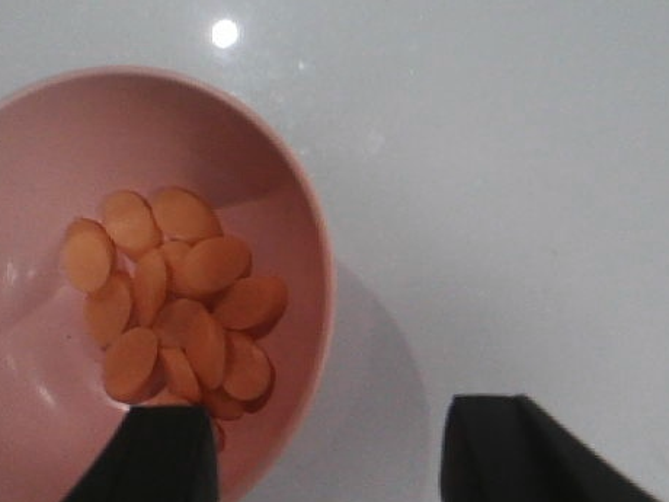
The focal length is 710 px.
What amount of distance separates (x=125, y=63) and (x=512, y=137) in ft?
0.486

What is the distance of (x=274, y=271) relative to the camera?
237 millimetres

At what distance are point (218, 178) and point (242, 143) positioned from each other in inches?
0.93

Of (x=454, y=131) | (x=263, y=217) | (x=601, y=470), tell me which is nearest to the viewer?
(x=601, y=470)

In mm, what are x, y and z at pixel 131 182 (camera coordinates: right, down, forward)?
(-69, -23, 242)

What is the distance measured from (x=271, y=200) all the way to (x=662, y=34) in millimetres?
150

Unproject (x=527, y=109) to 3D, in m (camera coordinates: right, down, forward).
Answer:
(0.068, -0.050, 0.256)

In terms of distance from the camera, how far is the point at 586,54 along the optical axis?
257mm

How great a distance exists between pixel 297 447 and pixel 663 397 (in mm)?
119

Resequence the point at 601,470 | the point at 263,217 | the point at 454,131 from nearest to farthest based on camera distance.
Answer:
1. the point at 601,470
2. the point at 263,217
3. the point at 454,131

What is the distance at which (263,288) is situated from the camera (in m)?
0.236

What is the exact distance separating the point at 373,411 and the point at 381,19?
143 mm

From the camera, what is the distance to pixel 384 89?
0.863 ft

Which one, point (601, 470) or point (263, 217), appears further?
point (263, 217)

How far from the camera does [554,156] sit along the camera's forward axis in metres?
0.251

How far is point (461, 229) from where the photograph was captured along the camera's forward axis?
9.84 inches

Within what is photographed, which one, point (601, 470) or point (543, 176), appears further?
point (543, 176)

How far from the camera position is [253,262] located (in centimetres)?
24.6

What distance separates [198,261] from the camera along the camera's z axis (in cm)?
24.6

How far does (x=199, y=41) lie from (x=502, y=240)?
135 mm

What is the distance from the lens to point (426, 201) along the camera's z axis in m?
0.253

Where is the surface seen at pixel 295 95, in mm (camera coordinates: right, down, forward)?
(-14, -57, 265)

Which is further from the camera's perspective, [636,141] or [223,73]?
[223,73]
